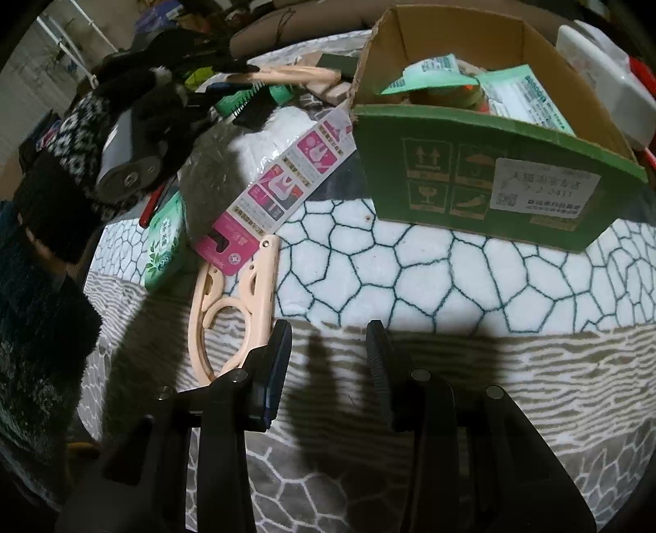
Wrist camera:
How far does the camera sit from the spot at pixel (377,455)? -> Around 113 mm.
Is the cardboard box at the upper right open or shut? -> The cardboard box is open at the top, with packets visible inside.
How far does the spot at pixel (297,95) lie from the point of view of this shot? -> 255 mm.
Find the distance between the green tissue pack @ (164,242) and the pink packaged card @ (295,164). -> Best guess: 175 mm.
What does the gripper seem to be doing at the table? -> It seems to be reaching toward the assorted items on the table, perhaps to pick one up.
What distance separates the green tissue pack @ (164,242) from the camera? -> The green tissue pack @ (164,242) sits about 239 mm away.
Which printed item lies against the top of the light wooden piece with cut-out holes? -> A long pink and white printed card lies against the top of the wooden piece.
